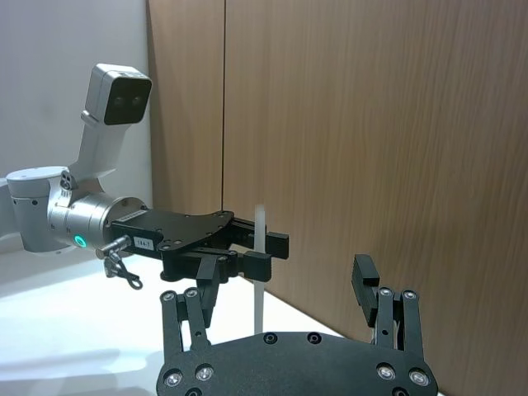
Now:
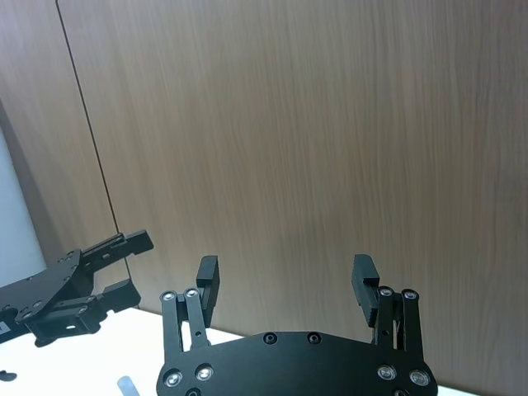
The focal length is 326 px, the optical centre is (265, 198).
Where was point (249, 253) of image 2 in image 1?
[345, 241]
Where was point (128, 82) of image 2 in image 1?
[271, 53]
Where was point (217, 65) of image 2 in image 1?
[366, 48]
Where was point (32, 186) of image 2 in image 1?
[160, 134]
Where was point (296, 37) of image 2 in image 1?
[465, 29]
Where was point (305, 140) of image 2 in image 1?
[442, 140]
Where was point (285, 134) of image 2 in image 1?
[421, 130]
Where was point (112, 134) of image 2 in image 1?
[243, 99]
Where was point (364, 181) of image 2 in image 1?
[500, 197]
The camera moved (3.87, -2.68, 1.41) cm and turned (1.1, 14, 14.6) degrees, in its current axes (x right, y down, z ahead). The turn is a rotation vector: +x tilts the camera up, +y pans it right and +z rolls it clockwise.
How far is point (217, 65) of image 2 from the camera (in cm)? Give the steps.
In image 1: (366, 48)
Lens distortion: small
Corrected for the turn = (366, 48) rotated by (-1.1, -14, -14.6) degrees = (246, 50)
Disparity in x = 246 − 217 = 29 px
Pixels from centre = 246 − 265 = -19 px
Depth = (focal length × move right − pixels from centre × move ahead) / disparity = (326 × 3.87 − (-19) × 1.41) / 29 = (1261.62 − (-26.79)) / 29 = 1288.41 / 29 = 44.4 cm
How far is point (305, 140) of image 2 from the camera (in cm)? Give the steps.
In image 1: (442, 140)
Lens distortion: small
Corrected for the turn = (442, 140) rotated by (-1.1, -14, -14.6) degrees = (333, 122)
Disparity in x = 333 − 305 = 28 px
Pixels from centre = 333 − 265 = 68 px
Depth = (focal length × move right − pixels from centre × move ahead) / disparity = (326 × 3.87 − 68 × 1.41) / 28 = (1261.62 − 95.88) / 28 = 1165.74 / 28 = 41.6 cm
